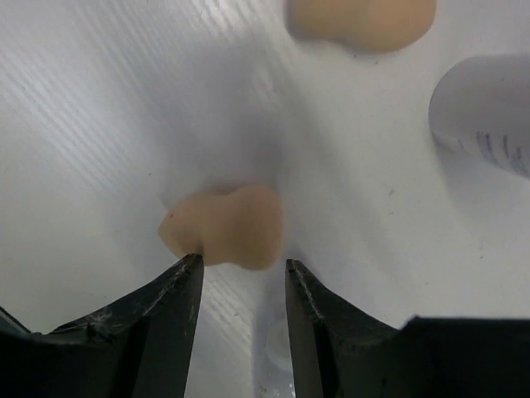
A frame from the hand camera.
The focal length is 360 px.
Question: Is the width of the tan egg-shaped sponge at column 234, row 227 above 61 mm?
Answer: No

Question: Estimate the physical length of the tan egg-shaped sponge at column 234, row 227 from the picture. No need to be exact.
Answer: 56 mm or so.

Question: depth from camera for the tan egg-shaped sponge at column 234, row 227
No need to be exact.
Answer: Roughly 155 mm.

